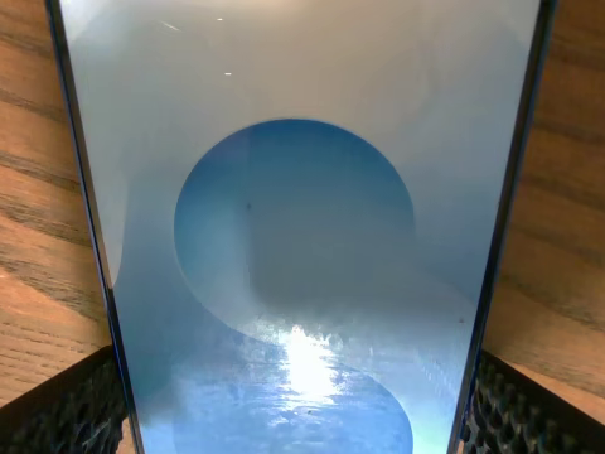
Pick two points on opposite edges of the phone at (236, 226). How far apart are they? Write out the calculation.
True size: about 8.0 cm
Endpoints: (91, 226), (504, 226)
Size in pixels = 504 - 91 = 413 px
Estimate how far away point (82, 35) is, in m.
0.066
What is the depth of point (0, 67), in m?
0.071
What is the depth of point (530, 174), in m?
0.078
